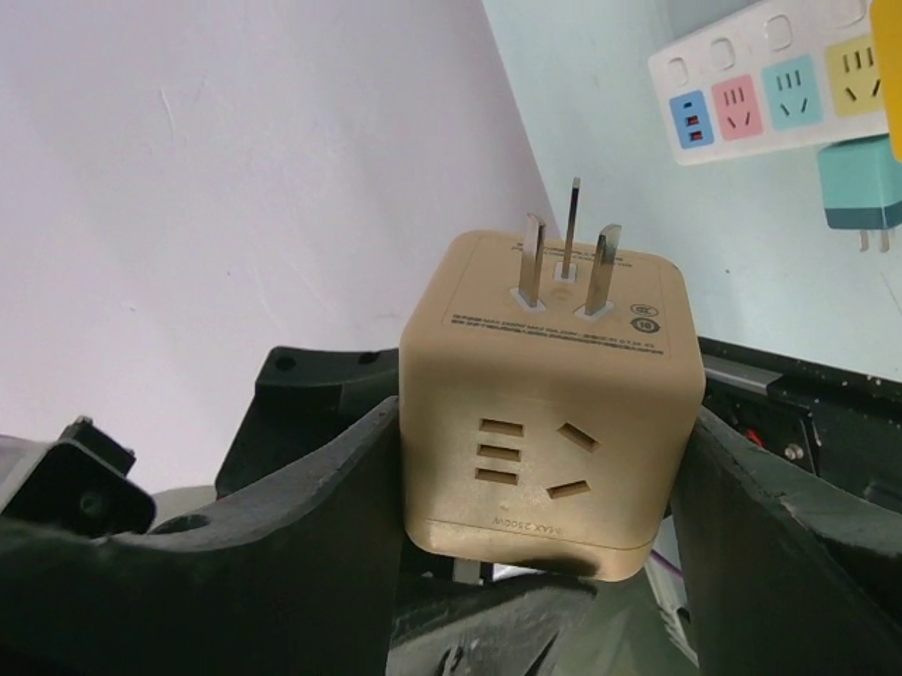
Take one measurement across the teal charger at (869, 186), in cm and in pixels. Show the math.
Actual span ≈ 4.7 cm
Opposite edges: (863, 139), (875, 230)
Span in pixels = √((875 − 863)² + (230 − 139)²) = 92 px
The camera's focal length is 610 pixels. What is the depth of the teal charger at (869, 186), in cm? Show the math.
Depth = focal length × actual span / span in pixels = 610 × 4.7 / 92 = 31.2 cm
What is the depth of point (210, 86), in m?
0.612
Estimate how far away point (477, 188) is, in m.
0.739
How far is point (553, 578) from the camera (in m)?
0.130
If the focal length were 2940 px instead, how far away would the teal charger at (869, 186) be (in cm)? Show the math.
Depth = focal length × actual span / span in pixels = 2940 × 4.7 / 92 = 150.2 cm
